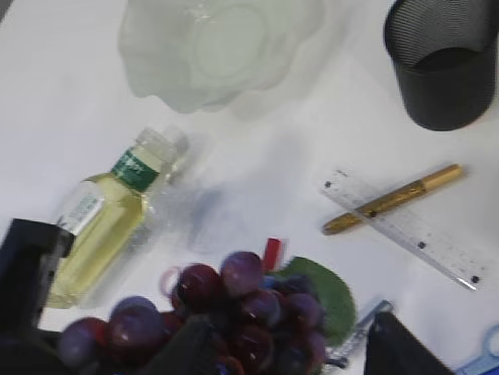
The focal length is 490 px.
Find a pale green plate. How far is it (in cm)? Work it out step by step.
Pixel: (220, 45)
Edge pixels: (121, 56), (294, 56)
Size in pixels = 294 - 121 = 173 px
Physical size ~ 18.8 cm
Distance = focal length * physical size / size in pixels = 490 * 18.8 / 173 = 53.2 cm
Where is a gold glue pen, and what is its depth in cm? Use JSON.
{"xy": [391, 198], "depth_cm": 43.4}
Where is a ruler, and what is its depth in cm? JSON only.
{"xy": [406, 236], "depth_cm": 42.9}
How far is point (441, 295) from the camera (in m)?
0.41
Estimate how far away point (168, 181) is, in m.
0.54
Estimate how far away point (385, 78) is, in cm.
48.1
